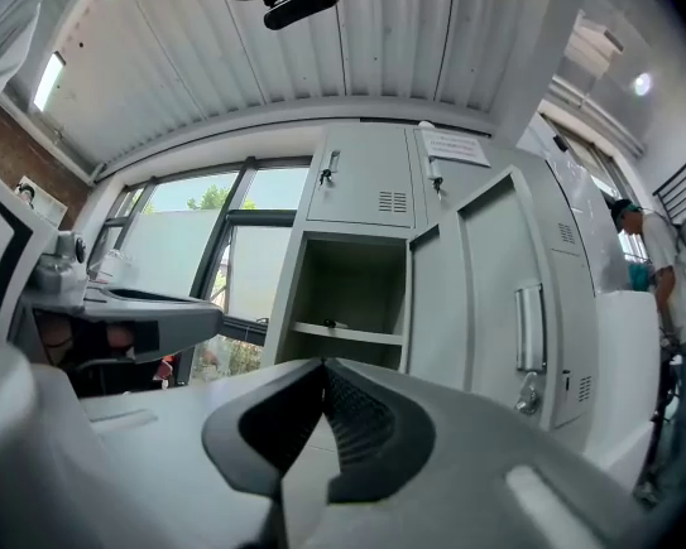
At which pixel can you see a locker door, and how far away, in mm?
(488, 314), 214 mm
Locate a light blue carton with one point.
I can't find the light blue carton in this picture.
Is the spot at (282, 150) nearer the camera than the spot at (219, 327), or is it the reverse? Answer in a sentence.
That would be the spot at (219, 327).
